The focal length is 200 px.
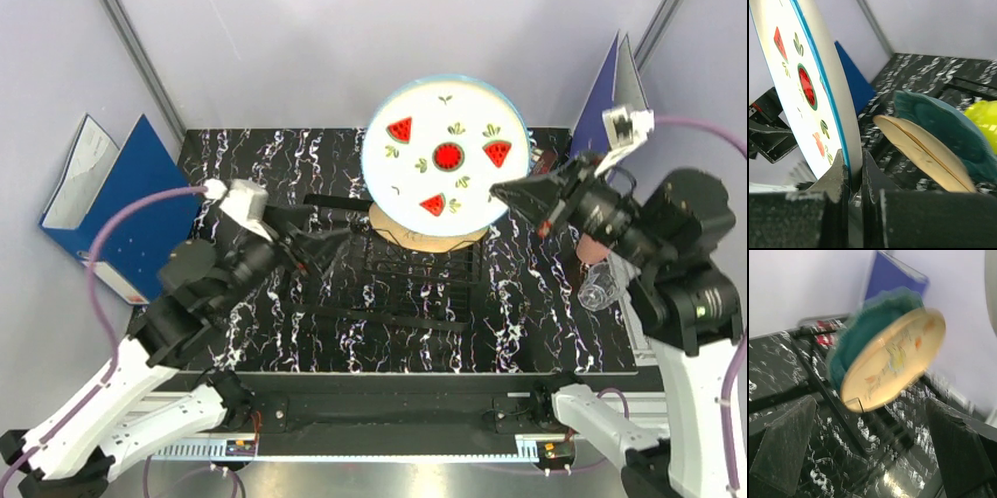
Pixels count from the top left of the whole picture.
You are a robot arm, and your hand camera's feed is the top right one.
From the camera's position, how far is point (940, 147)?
0.255 m

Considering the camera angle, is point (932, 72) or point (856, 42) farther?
point (856, 42)

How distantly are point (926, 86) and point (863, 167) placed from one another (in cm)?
78.2

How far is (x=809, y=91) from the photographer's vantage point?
6.54 inches

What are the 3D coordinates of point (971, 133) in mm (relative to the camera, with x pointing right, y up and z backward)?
(118, -12, -253)

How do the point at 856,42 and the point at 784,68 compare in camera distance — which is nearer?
the point at 784,68

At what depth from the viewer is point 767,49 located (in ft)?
0.701

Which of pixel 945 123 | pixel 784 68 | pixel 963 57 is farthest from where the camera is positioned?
pixel 963 57

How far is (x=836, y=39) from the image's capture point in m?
0.881

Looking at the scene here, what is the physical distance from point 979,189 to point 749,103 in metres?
0.570

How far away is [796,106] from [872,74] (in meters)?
0.881

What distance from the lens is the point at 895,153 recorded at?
725 mm

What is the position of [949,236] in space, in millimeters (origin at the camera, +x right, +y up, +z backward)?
(11, -16, -30)

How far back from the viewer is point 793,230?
3.1 centimetres

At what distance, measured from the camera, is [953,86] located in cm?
77.1

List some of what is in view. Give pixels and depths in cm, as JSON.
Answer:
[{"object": "small yellow-green bowl", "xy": [994, 124], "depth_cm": 31.9}]

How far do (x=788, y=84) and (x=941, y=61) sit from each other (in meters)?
0.795

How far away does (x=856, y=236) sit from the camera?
613 millimetres
